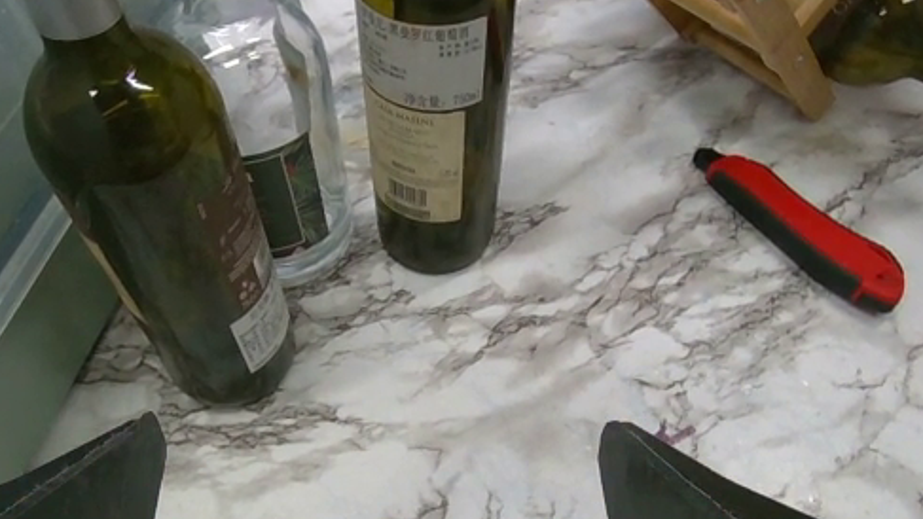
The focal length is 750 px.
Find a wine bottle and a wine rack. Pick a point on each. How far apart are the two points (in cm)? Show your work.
Wine bottle: at (127, 131), depth ~ 25.8 cm
Wine rack: at (745, 21), depth ~ 36.7 cm
Offset in the image plane ~ 27.9 cm
Depth offset = 36.7 - 25.8 = 10.9 cm
Total distance = sqrt(offset in the image plane**2 + depth offset**2) = sqrt(27.9**2 + 10.9**2) = 30.0 cm
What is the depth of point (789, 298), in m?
0.446
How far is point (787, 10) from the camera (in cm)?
37.8
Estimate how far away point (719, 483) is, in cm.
10.8
